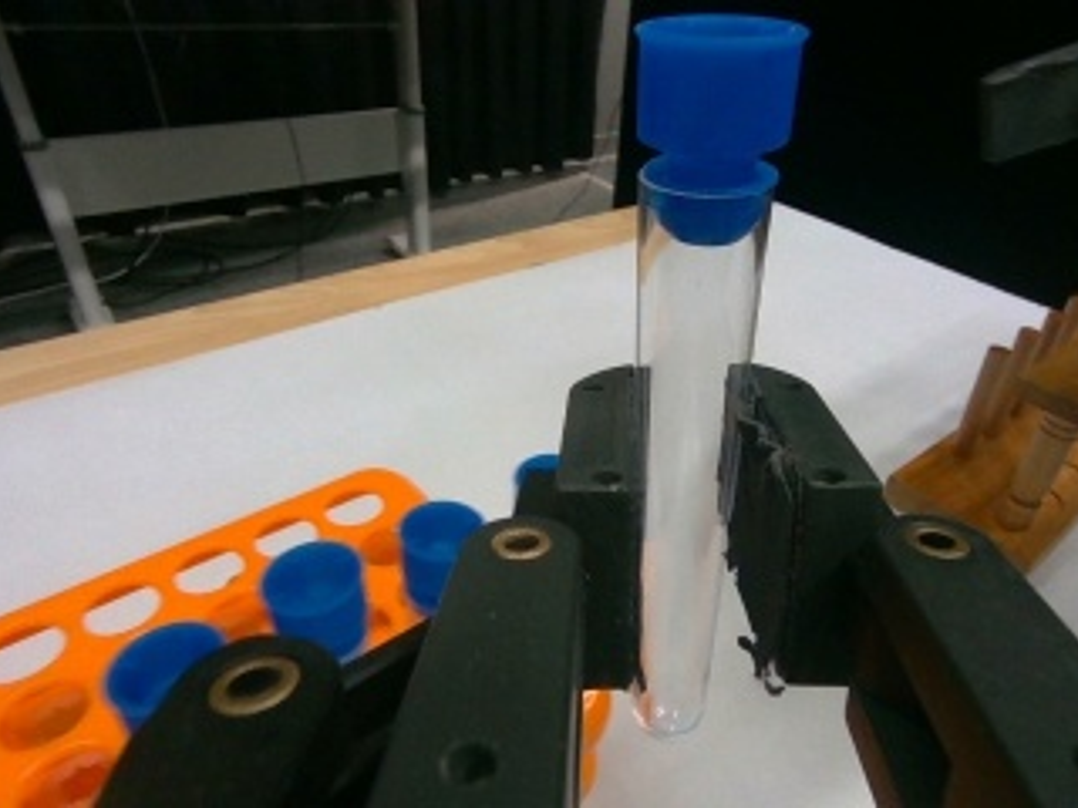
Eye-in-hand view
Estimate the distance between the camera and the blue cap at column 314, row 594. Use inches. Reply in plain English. It's roughly 4.6 in from the lens.
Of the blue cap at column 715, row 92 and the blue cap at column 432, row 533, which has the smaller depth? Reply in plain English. Closer: the blue cap at column 715, row 92
